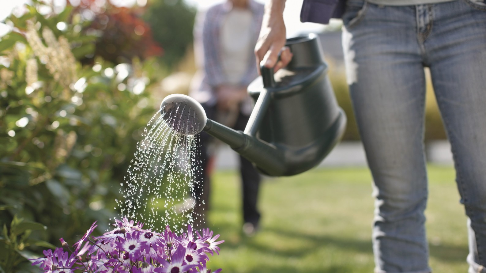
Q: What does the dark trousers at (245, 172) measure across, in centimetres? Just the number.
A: 35.8
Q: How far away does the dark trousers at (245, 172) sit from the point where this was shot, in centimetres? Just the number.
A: 422.9
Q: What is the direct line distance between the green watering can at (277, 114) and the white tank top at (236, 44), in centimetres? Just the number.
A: 165.7
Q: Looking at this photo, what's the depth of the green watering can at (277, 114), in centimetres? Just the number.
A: 253.6
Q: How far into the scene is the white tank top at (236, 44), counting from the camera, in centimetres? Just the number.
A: 412.2
